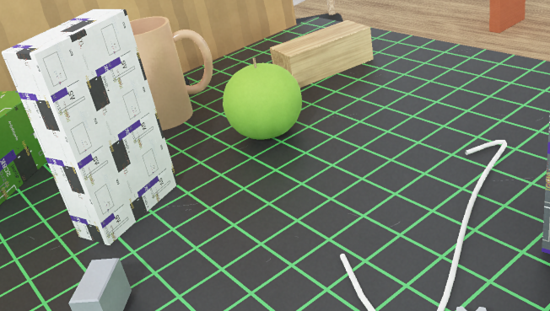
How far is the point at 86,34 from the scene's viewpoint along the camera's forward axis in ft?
1.427

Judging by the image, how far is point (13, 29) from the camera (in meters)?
0.713

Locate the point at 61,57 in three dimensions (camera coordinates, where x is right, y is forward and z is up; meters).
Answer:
(-0.155, 0.419, 0.071)

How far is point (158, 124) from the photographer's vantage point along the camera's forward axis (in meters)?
0.515

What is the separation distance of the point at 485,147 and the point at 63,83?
1.160 ft

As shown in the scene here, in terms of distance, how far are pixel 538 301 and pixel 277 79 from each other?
0.302 m

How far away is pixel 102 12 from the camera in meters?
0.468

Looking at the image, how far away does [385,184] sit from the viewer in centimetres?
49.3

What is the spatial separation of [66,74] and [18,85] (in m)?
0.039

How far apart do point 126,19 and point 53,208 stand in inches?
7.96

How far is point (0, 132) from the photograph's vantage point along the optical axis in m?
0.574

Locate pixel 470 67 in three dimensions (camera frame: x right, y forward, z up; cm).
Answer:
(22.3, 66.2, 10.1)

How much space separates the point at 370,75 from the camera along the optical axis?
2.263 feet

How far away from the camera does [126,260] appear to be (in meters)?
0.464

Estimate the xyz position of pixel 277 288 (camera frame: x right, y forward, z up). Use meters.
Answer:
(0.001, 0.408, -0.093)

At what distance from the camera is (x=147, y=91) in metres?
0.498
